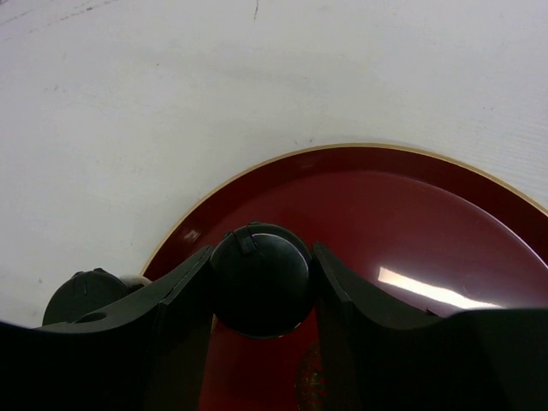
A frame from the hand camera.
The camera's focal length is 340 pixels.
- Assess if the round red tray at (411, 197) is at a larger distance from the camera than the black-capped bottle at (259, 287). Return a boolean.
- true
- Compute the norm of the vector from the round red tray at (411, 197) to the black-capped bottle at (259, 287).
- about 14.8cm
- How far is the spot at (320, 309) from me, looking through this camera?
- about 11.9cm
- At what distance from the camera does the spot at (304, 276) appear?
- about 12.2cm
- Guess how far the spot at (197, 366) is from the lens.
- about 10.9cm
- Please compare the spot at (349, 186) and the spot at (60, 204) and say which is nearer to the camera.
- the spot at (349, 186)
